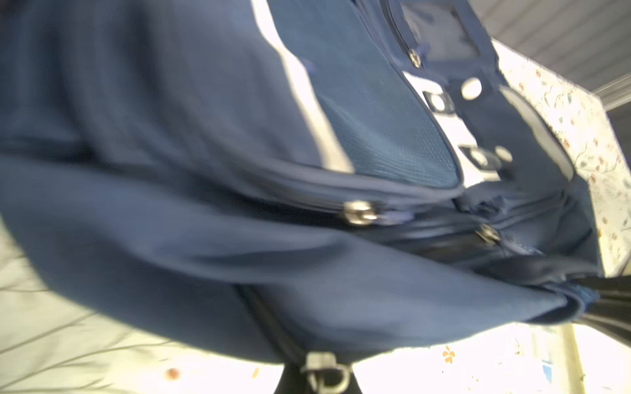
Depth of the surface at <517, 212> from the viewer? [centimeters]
16.5
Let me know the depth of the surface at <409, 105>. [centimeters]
13.3
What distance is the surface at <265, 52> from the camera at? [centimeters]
9.8
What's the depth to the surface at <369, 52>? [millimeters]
144
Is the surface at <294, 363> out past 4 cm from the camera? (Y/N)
Y
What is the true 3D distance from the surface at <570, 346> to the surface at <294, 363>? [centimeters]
38.0
